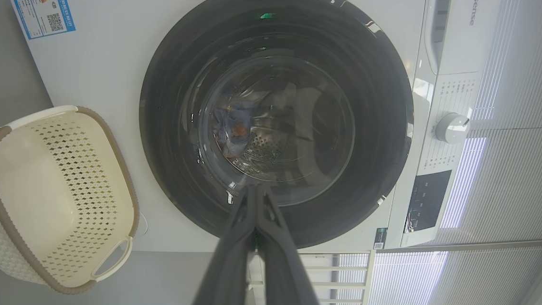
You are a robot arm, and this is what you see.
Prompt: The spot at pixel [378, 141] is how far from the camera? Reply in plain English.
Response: In this image, the depth of the spot at pixel [378, 141] is roughly 417 millimetres.

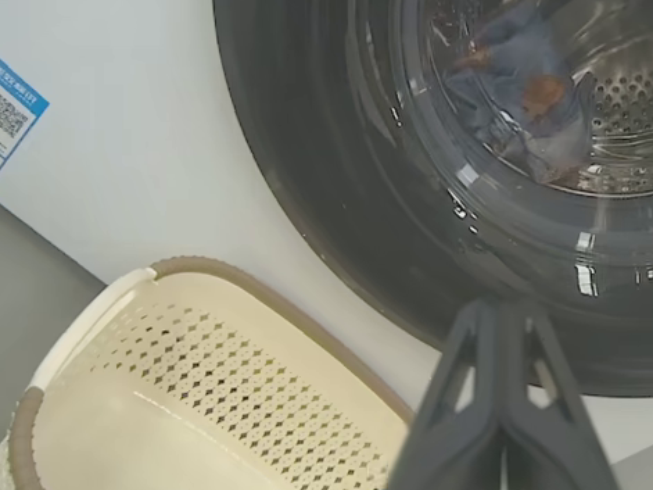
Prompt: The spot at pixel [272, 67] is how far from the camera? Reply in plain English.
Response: In this image, the depth of the spot at pixel [272, 67] is roughly 429 millimetres.

